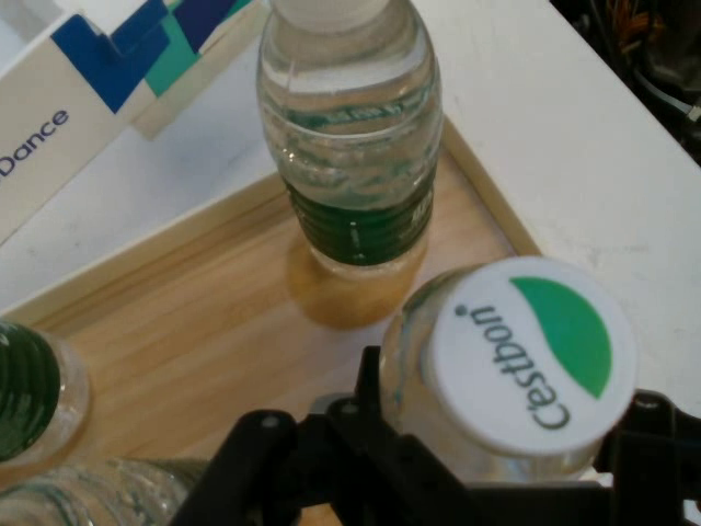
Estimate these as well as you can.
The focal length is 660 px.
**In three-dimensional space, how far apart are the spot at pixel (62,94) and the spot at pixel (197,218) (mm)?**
86 mm

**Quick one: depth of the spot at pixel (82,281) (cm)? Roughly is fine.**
32 cm

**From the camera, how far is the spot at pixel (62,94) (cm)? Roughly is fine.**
32 cm

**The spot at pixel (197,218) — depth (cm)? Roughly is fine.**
32 cm

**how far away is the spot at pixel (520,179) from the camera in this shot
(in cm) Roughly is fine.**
33 cm

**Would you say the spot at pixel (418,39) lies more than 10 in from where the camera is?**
no

